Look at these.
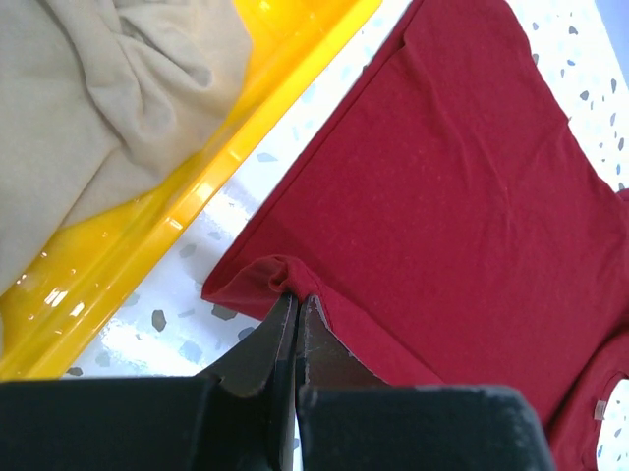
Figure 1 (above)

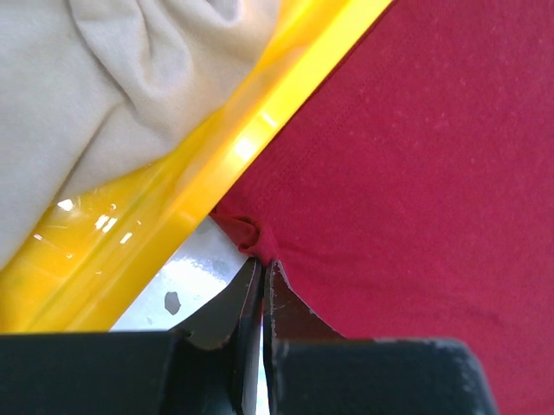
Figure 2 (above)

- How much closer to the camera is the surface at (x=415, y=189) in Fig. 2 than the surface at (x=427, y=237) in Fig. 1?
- 11.0 cm
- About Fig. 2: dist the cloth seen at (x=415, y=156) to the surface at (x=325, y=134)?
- Roughly 6.9 cm
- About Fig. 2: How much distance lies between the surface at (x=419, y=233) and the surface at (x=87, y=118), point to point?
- Roughly 21.3 cm
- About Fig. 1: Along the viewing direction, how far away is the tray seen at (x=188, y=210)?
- Roughly 17.8 cm
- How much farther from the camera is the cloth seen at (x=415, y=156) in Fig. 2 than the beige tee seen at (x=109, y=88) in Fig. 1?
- 4.0 cm
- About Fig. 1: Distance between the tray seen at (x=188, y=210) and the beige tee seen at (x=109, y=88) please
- Roughly 7.3 cm
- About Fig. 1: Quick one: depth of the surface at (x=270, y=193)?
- Roughly 26.3 cm
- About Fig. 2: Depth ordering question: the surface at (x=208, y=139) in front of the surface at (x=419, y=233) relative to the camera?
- Yes
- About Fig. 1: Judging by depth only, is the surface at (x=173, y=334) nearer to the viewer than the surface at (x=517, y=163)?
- Yes
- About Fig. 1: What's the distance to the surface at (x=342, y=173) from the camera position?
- Roughly 28.9 cm
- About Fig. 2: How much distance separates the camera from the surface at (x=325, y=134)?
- Roughly 19.7 cm
